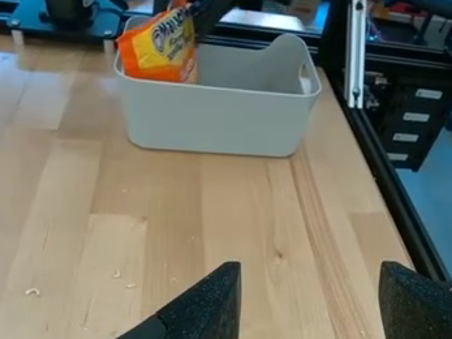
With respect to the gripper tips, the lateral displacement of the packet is 112 mm left.
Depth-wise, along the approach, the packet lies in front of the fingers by 304 mm.
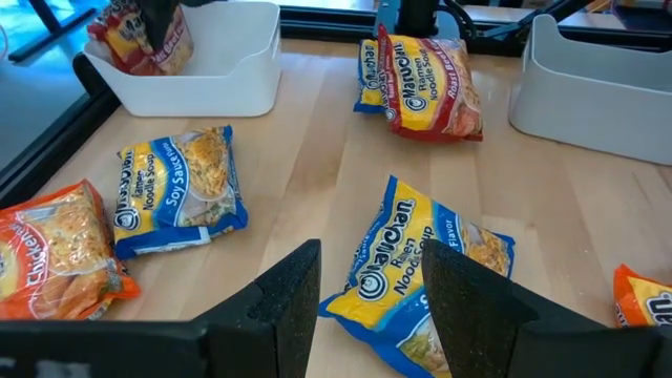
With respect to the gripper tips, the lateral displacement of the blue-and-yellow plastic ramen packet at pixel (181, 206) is 147 mm left.
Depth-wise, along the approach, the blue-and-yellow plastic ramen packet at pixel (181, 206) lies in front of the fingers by 174 mm.
